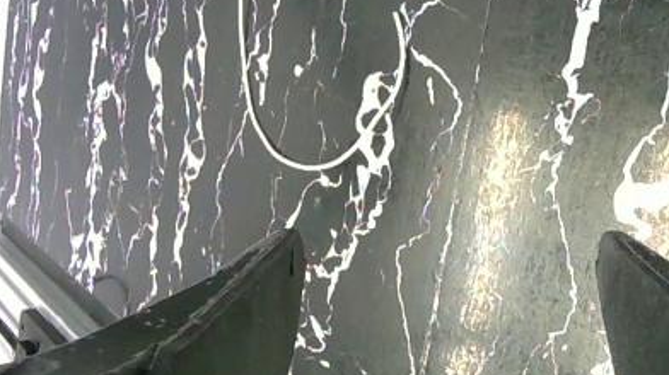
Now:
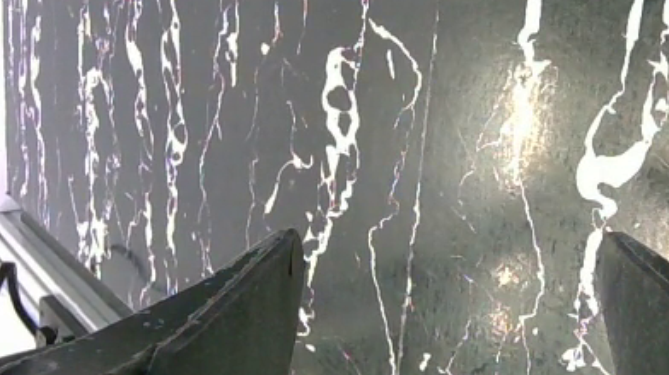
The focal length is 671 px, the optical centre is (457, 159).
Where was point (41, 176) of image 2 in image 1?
[34, 187]
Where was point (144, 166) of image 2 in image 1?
[154, 180]
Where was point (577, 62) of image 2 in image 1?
[620, 96]
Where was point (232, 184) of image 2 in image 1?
[252, 201]
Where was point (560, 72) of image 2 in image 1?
[602, 105]
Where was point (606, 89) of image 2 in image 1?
[647, 122]
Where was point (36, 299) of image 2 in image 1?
[15, 312]
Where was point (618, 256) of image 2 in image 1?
on the gripper
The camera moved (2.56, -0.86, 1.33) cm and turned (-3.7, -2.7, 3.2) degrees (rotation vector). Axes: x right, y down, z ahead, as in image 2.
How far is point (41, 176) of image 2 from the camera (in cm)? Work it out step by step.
In image 1: (34, 187)
Lens distortion: small
With the camera's turn undone = (34, 187) rotated by (3.7, 2.7, -3.2) degrees = (79, 166)
Parallax in x = 79 − 41 = 38 px
Pixels from centre = 79 − 457 = -378 px
Depth = (focal length × move right − pixels from centre × move ahead) / parallax = (671 × 2.56 − (-378) × 1.33) / 38 = (1717.76 − (-502.74)) / 38 = 2220.5 / 38 = 58.4 cm
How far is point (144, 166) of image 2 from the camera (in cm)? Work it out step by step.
In image 1: (154, 180)
Lens distortion: small
With the camera's turn undone = (154, 180) rotated by (3.7, 2.7, -3.2) degrees = (192, 152)
Parallax in x = 192 − 144 = 48 px
Pixels from centre = 192 − 457 = -265 px
Depth = (focal length × move right − pixels from centre × move ahead) / parallax = (671 × 2.56 − (-265) × 1.33) / 48 = (1717.76 − (-352.45)) / 48 = 2070.21 / 48 = 43.1 cm
